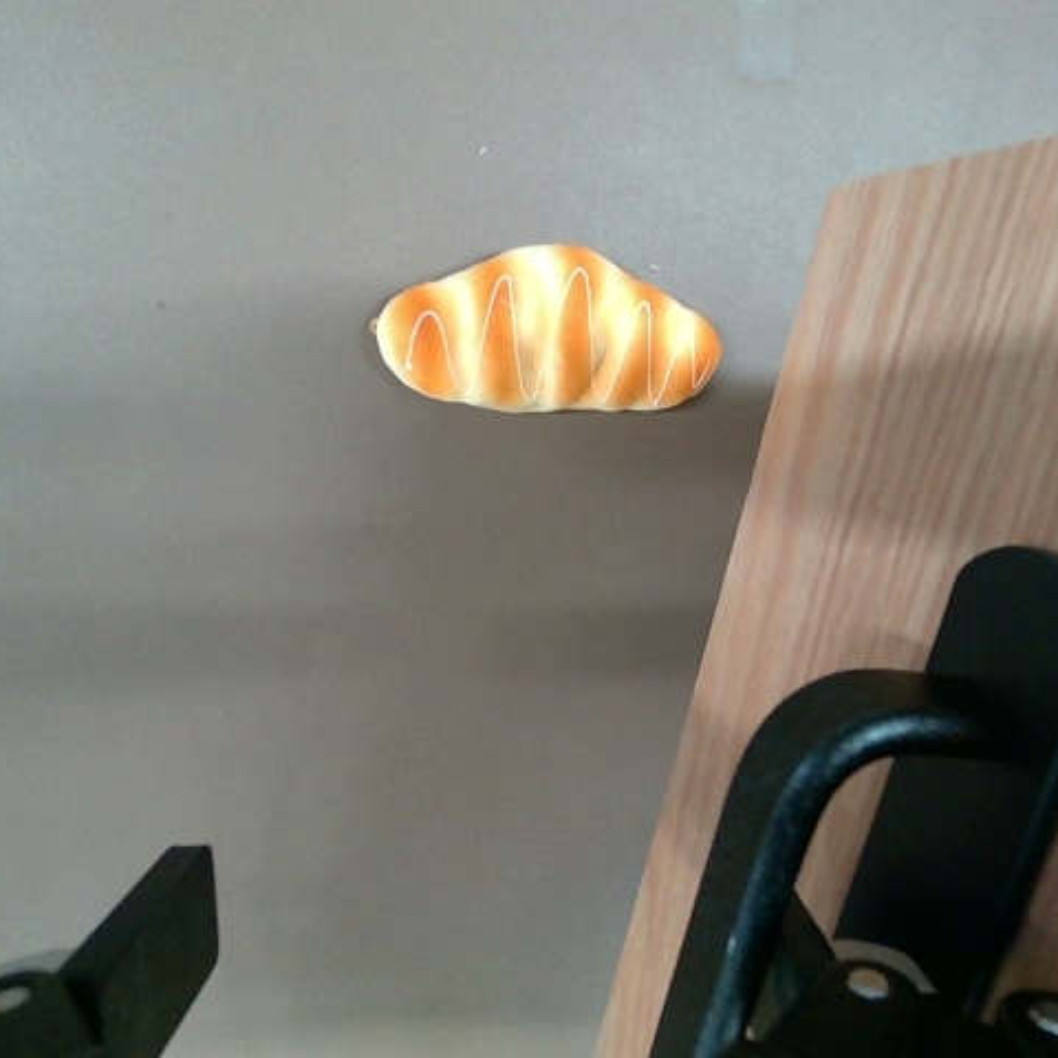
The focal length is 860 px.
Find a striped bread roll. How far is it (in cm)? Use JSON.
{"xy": [547, 331], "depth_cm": 31.2}
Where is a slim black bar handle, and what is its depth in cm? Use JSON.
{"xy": [805, 818], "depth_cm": 11.4}
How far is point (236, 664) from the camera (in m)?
0.367
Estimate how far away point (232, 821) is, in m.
0.388
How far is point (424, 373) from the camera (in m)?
0.317
